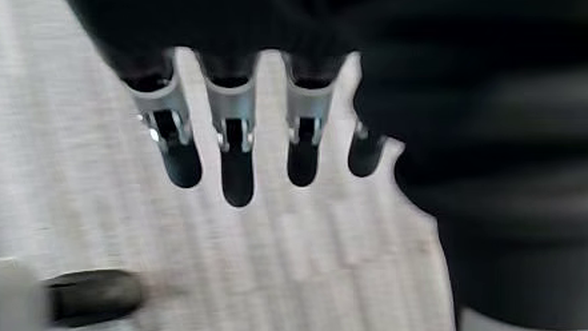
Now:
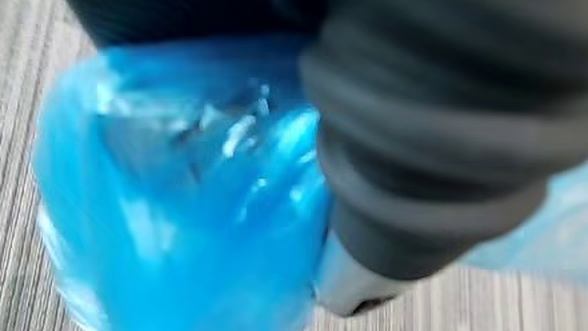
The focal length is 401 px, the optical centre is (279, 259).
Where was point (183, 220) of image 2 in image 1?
out of view
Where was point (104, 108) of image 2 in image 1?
moved
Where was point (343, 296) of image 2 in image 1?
moved
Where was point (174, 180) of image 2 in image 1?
out of view
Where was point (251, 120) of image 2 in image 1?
out of view
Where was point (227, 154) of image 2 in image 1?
out of view
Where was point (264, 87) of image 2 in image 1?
moved
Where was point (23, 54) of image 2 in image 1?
out of view
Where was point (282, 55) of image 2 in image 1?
moved
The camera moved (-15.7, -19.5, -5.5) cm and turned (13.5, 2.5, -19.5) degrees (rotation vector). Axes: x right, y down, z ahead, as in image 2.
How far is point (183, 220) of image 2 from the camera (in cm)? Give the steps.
In image 1: out of view, so can't triangulate
Depth by eye ≈ 10.7 cm
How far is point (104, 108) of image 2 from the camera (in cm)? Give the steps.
In image 1: it moved, so can't triangulate
Depth by eye ≈ 8.8 cm
